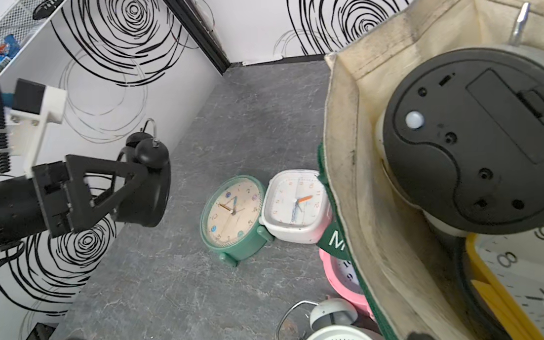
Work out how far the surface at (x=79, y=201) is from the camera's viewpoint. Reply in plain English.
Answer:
Around 29.3 cm.
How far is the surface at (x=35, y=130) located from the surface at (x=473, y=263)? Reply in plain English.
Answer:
Estimated: 38.8 cm.
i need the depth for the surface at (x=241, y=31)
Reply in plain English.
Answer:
80.9 cm.
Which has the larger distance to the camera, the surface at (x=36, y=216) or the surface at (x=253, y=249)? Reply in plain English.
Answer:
The surface at (x=253, y=249) is more distant.
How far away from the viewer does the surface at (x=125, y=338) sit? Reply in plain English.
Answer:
About 53.6 cm.
